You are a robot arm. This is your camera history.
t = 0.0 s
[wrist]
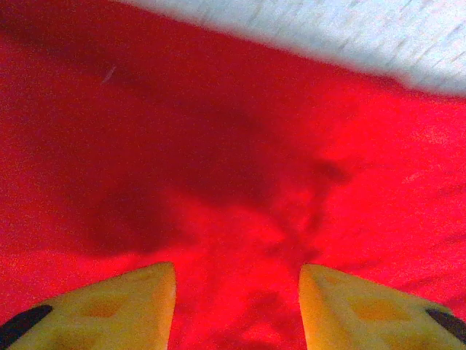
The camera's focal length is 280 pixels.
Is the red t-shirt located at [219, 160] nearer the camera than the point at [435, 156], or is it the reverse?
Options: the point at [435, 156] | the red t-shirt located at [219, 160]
the red t-shirt located at [219, 160]
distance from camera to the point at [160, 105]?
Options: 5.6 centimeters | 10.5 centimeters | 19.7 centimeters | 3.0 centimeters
10.5 centimeters
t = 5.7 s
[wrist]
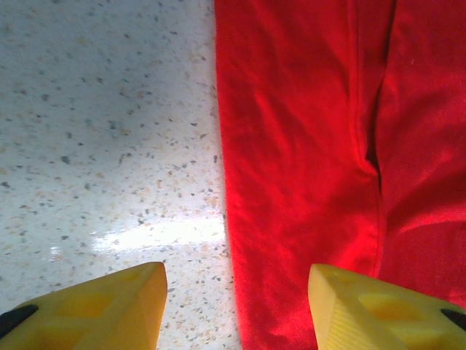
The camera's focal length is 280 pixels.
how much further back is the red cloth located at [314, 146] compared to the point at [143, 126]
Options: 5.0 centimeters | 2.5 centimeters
2.5 centimeters
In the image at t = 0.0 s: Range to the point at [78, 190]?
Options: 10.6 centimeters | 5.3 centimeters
10.6 centimeters
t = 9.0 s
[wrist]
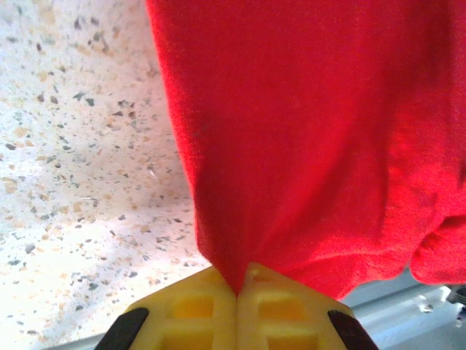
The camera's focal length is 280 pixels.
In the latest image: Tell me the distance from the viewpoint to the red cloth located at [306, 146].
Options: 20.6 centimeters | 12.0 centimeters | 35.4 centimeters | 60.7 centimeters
12.0 centimeters
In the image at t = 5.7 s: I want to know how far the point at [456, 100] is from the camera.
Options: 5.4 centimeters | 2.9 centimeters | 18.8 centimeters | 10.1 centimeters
18.8 centimeters
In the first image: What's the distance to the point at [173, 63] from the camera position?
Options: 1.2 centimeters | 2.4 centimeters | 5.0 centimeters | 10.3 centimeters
10.3 centimeters
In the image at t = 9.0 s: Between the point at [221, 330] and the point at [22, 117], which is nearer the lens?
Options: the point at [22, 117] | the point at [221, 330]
the point at [221, 330]
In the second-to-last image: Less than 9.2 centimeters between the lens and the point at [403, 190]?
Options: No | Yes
No
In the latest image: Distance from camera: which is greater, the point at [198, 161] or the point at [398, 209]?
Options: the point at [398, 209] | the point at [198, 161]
the point at [398, 209]
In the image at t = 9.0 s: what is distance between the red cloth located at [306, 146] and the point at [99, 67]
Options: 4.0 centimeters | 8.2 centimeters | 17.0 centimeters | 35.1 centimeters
8.2 centimeters
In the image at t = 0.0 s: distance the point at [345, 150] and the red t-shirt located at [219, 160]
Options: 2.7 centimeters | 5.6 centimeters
5.6 centimeters
